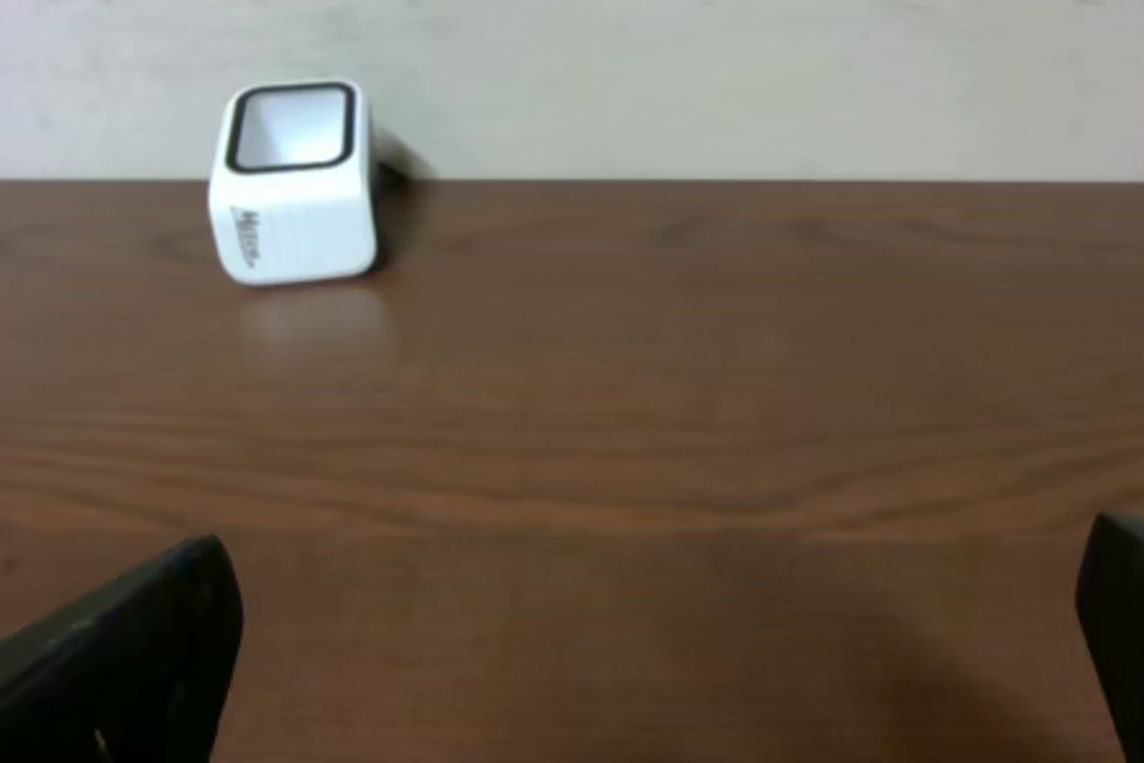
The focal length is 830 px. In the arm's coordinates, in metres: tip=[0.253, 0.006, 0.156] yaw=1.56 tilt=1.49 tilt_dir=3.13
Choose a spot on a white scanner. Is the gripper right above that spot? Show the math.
White scanner: at (298, 188)
Spot straight below the gripper: below the picture
Gap right in the picture ~ -0.193 m
Gap up in the picture ~ 0.356 m
Picture right, in the arm's axes = (cos(yaw), sin(yaw)) = (cos(1.56), sin(1.56)) = (0.011, 1.000)
Picture up, in the arm's axes = (-sin(yaw), cos(yaw)) = (-1.000, 0.011)
Move = gap right * picture right + gap up * picture up = -0.193 * (0.011, 1.000) + 0.356 * (-1.000, 0.011) = (-0.358, -0.189) m
Goal = tip + move = (0.253, 0.006) + (-0.358, -0.189) = (-0.105, -0.183) m
Length of the move = sqrt((-0.358)**2 + (-0.189)**2) = 0.405 m
Lined up (within 0.02 m)? 0.405 >= 0.02, so no
